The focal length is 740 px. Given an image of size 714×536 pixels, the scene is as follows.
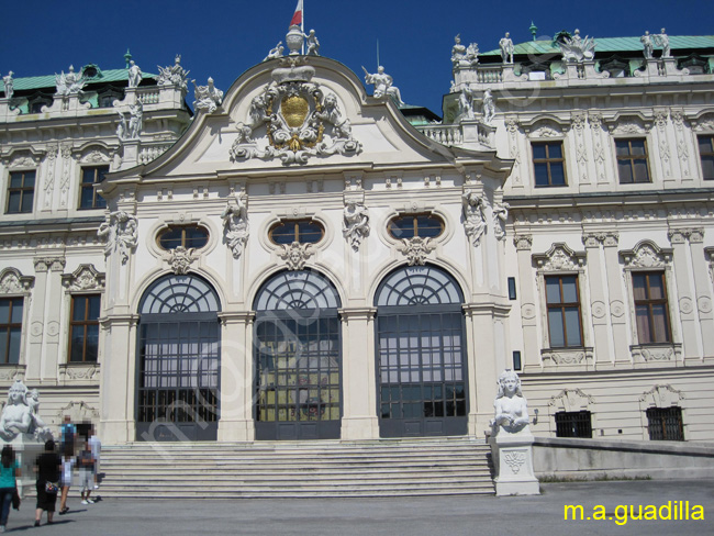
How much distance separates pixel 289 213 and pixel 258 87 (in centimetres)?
485

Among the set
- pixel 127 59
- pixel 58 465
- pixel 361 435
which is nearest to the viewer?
pixel 58 465

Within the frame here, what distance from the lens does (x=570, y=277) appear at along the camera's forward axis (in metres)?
28.7

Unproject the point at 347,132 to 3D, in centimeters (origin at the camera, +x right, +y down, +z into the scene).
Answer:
(-32, -469, 2564)

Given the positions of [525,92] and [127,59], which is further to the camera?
[127,59]

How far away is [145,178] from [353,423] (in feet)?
36.5

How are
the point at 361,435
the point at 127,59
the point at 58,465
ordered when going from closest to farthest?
the point at 58,465 → the point at 361,435 → the point at 127,59

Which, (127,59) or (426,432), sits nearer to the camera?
(426,432)

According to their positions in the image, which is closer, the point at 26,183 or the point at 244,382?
the point at 244,382

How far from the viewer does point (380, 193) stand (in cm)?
2530

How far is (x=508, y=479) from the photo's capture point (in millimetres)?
18156

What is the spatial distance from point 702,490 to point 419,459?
6.95 m

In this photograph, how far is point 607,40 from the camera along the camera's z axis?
33812mm

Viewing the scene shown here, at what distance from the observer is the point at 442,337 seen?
24.4 metres

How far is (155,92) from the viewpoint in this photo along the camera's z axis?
3158 centimetres

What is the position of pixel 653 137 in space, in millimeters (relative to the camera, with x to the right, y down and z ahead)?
(11835, -5204, 29656)

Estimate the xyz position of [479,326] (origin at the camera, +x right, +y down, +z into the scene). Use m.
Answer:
(3.95, 1.90, 23.94)

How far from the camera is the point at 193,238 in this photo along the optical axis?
84.5 feet

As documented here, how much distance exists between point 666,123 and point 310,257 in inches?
620

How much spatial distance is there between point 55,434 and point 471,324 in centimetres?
1629

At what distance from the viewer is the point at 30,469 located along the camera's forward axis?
19.6m

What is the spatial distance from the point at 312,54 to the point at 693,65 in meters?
16.2

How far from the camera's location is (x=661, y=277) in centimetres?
2844
